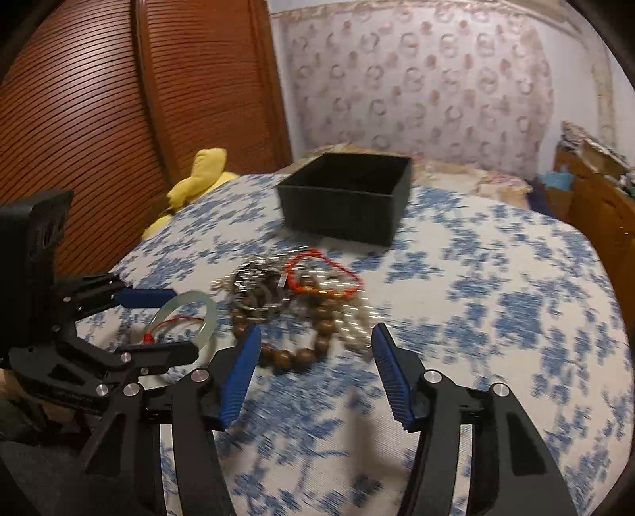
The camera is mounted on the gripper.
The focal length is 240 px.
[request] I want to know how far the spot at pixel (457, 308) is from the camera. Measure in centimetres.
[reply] About 16.7 centimetres.
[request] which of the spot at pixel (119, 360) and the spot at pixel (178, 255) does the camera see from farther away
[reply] the spot at pixel (178, 255)
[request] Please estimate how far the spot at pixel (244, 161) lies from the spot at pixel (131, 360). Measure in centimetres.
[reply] Straight line: 120.3 centimetres.
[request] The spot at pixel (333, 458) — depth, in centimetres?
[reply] Roughly 10.6 centimetres.
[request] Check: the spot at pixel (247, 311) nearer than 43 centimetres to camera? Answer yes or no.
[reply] yes
